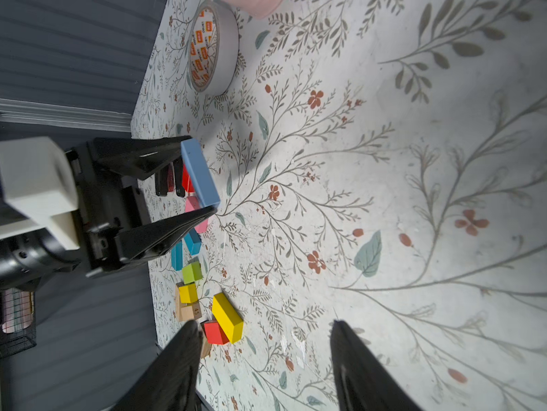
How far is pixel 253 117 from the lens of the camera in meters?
0.250

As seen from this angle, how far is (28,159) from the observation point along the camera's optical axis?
110 millimetres

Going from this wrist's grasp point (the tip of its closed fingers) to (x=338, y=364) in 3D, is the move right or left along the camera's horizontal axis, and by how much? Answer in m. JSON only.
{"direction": "right", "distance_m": 0.026}

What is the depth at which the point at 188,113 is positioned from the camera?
38.7cm

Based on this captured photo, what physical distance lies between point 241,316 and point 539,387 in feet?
0.880

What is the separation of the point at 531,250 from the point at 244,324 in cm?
28.4

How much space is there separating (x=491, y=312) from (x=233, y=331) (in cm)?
26.6

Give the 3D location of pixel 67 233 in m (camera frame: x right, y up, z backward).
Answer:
(-0.147, -0.018, -0.160)

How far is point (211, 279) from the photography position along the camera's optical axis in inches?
14.86

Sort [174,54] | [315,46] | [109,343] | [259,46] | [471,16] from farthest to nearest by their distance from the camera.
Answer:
[109,343] → [174,54] → [259,46] → [315,46] → [471,16]

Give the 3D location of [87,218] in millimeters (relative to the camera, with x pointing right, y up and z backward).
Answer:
(-147, -9, -177)

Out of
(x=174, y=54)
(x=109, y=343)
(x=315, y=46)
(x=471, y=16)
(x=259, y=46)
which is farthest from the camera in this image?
(x=109, y=343)

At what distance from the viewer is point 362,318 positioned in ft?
0.565

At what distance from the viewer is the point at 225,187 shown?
0.313 m

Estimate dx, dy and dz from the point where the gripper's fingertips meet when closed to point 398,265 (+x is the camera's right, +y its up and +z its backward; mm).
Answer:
(82, 13, -53)

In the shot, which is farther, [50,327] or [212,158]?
[50,327]

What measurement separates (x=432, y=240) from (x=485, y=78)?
0.079 metres

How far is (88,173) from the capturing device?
183mm

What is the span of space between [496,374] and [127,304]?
0.902m

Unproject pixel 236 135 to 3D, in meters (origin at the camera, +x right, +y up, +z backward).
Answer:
(-0.045, 0.080, -0.279)

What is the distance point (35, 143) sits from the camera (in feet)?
0.381

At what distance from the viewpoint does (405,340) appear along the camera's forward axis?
0.493 feet

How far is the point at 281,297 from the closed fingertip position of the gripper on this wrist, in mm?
153

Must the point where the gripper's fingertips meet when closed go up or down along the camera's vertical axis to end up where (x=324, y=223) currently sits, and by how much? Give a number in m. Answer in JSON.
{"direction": "up", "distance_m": 0.036}

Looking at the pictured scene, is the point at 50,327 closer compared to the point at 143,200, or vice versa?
the point at 143,200

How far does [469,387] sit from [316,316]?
10.4 centimetres
